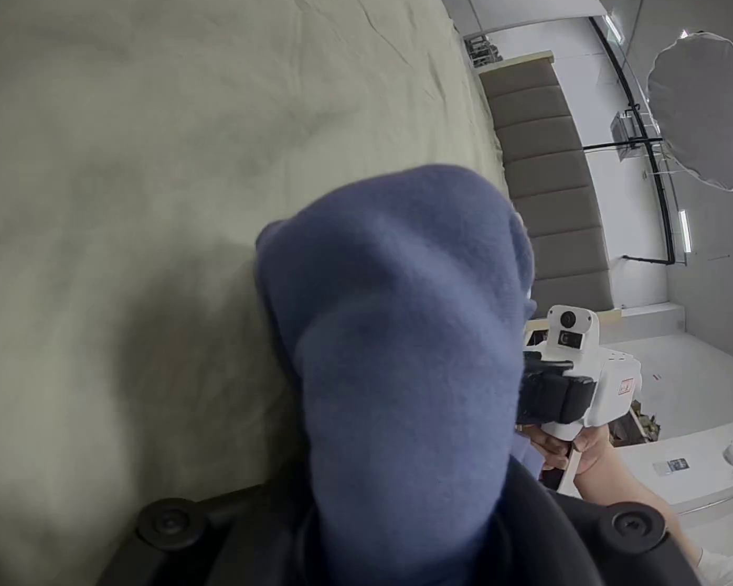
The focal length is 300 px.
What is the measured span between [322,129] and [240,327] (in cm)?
7.5

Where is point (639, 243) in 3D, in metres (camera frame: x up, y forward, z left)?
(0.951, 4.200, -5.450)

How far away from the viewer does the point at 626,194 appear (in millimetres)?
4219

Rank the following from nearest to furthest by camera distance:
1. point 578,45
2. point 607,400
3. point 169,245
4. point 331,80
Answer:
point 169,245 < point 331,80 < point 607,400 < point 578,45

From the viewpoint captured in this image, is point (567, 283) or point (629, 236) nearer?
point (567, 283)

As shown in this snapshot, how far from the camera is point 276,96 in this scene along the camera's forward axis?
0.257ft

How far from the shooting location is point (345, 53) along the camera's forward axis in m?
0.115

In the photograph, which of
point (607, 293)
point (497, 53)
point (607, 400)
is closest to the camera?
point (607, 400)

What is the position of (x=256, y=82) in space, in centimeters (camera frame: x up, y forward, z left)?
(6.2, 7.1, 3.5)

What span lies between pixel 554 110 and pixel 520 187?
0.380 metres

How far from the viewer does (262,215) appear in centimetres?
7.5

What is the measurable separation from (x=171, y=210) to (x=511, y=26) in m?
3.141

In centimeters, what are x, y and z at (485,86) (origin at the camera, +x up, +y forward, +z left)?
(91.4, 102.9, -49.7)

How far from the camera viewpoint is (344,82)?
0.112 m

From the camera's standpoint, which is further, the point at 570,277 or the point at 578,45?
the point at 578,45

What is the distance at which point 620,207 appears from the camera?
4342 mm

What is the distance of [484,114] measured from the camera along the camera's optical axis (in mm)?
813

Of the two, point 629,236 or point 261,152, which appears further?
point 629,236

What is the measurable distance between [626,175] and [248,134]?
7055 mm

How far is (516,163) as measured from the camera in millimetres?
995

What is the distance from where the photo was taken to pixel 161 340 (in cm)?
5.0

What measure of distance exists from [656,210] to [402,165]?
6998mm

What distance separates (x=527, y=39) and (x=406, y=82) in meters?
11.292
